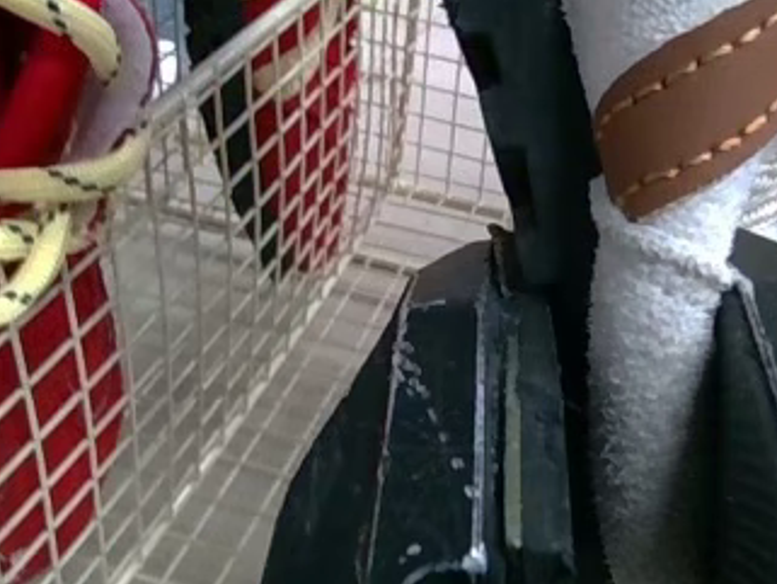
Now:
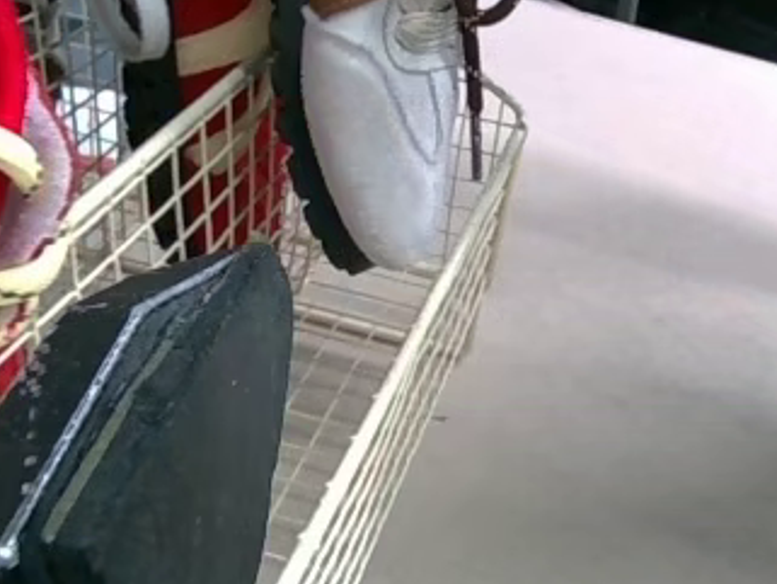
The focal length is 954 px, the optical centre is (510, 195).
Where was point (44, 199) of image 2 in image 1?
[124, 87]
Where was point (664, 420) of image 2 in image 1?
hidden
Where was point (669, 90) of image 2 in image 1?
hidden
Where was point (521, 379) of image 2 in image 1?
hidden
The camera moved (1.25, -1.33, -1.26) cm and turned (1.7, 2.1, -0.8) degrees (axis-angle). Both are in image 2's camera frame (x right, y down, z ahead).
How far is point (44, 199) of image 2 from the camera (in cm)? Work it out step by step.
Same point in image 1: (124, 87)
Lens distortion: small
With the camera's turn undone = (124, 87) rotated by (-1.7, -2.1, 0.8) degrees = (85, 108)
Shift in y = 108 - 199 = -91 px
Pixels from centre = 108 - 195 = -87 px
Depth = (focal length × move down - pixels from centre × move ahead) / shift = (954 × (-1.33) - (-87) × (-1.26)) / (-91) = (-1268.82 - 109.62) / (-91) = -1378.44 / (-91) = 15.1 cm
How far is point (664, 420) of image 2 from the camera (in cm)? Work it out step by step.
Same point in image 1: hidden, so can't triangulate
Depth ≈ 37.0 cm
